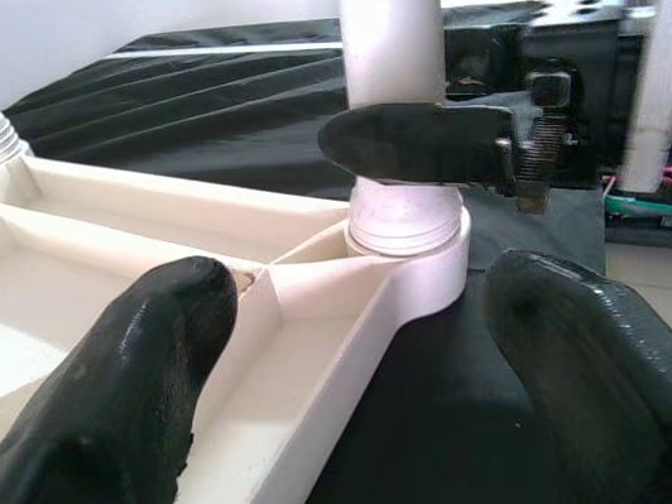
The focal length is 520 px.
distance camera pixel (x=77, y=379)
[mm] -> 61 millimetres
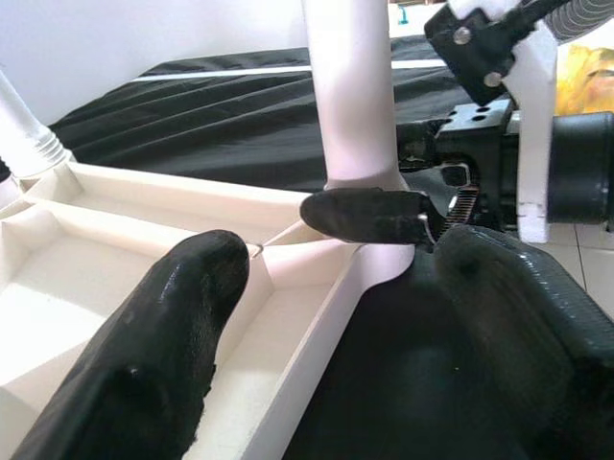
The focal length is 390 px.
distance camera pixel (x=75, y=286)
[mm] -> 285 millimetres
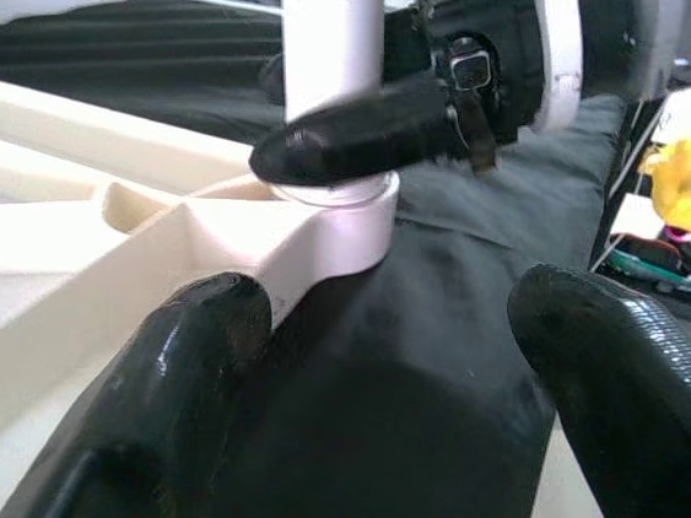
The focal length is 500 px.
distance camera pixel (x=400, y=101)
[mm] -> 156 millimetres
